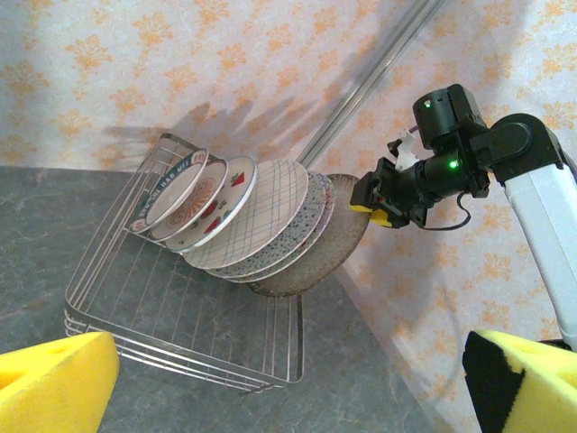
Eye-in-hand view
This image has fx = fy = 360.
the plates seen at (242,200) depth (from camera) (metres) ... 0.519
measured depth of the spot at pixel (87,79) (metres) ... 0.521
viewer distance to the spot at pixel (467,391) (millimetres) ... 719
